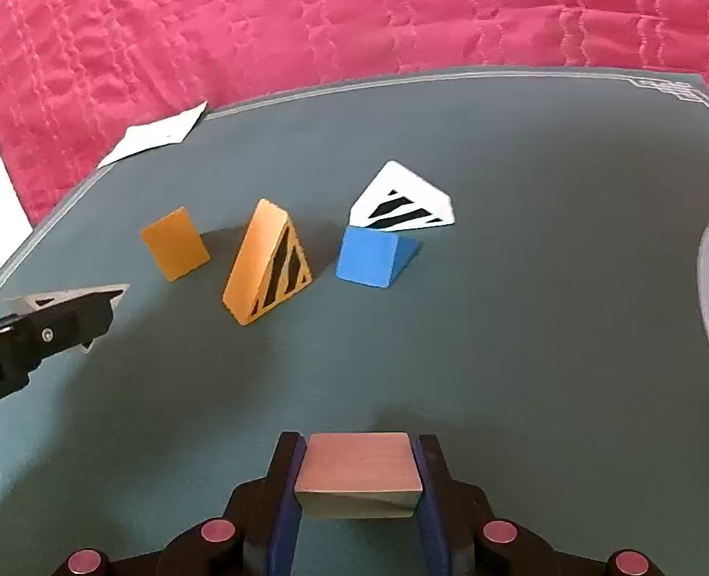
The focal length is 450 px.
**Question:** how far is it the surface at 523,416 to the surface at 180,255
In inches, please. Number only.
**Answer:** 8.2

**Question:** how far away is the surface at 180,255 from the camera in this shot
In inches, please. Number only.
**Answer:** 10.1

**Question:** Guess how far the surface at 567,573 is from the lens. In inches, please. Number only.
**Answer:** 2.5

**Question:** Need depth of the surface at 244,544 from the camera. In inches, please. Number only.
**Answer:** 2.8

